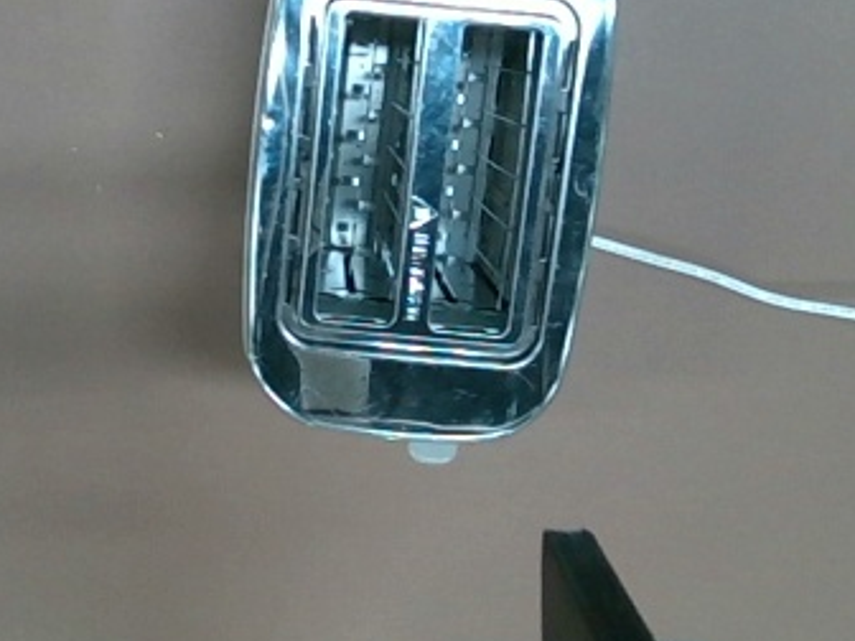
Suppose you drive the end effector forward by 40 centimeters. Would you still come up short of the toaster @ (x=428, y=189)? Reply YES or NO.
NO

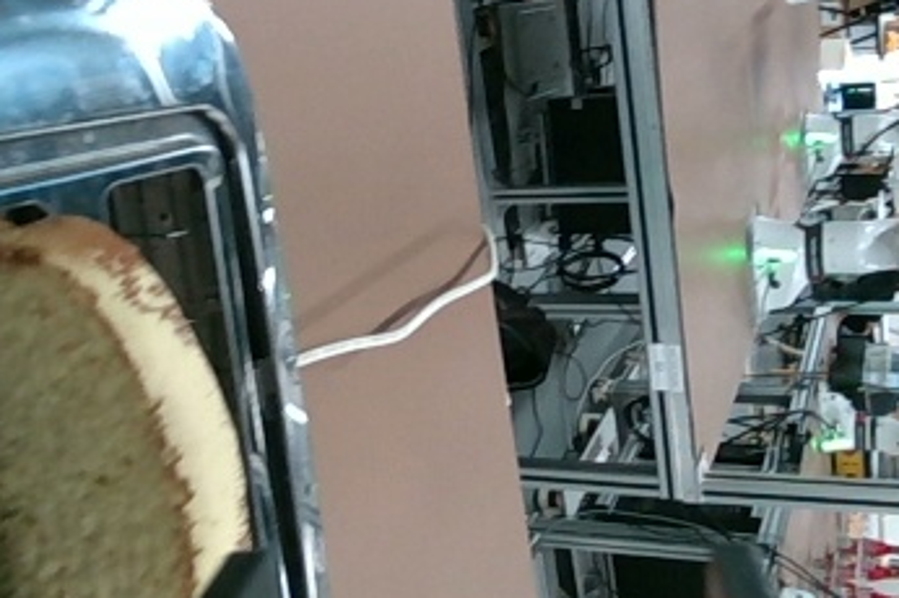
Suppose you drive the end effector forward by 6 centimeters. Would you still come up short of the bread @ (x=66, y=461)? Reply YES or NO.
NO

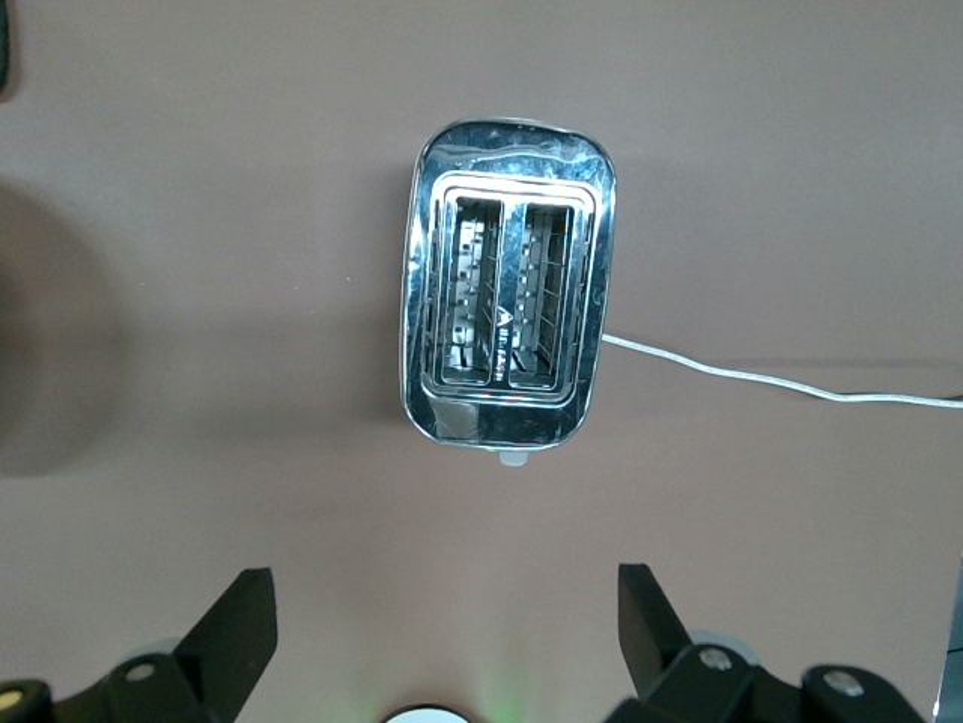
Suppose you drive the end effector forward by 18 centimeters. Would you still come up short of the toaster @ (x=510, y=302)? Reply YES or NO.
YES

